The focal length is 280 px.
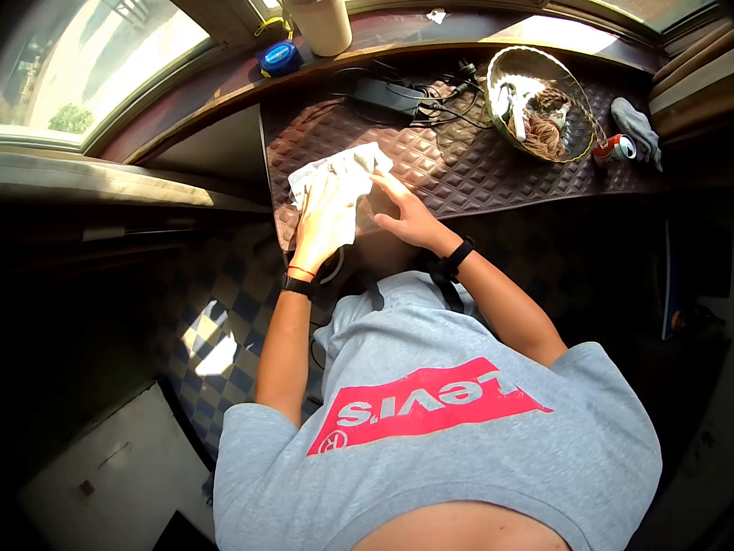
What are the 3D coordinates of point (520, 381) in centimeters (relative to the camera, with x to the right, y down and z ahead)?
(17.5, 12.3, 27.3)

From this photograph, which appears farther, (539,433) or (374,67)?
(374,67)

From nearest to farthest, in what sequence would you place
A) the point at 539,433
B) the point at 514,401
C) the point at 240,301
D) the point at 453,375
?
1. the point at 539,433
2. the point at 514,401
3. the point at 453,375
4. the point at 240,301

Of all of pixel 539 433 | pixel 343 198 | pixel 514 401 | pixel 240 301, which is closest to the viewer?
pixel 539 433

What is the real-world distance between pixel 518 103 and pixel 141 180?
2.618ft

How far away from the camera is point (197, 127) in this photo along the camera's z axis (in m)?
0.486

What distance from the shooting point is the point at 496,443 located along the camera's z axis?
0.182 meters

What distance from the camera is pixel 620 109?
0.374 meters

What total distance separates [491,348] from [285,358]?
0.306 metres

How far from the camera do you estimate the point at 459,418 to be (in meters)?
0.222

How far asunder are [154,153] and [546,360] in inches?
36.80

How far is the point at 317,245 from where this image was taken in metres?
0.475

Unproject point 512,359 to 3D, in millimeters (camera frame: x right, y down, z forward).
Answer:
(183, 107, 310)

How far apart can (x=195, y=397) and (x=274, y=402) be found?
2064 mm

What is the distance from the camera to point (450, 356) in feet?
1.044

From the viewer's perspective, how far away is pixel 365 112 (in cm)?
49.5

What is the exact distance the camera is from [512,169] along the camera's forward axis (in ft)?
1.628

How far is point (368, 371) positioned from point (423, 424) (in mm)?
123

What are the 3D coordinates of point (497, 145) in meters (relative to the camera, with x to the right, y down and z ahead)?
(0.265, -0.269, 0.489)

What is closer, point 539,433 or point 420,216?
point 539,433

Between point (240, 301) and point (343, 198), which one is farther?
point (240, 301)

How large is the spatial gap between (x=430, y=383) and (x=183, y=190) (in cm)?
71.5

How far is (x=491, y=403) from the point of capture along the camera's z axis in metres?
0.228
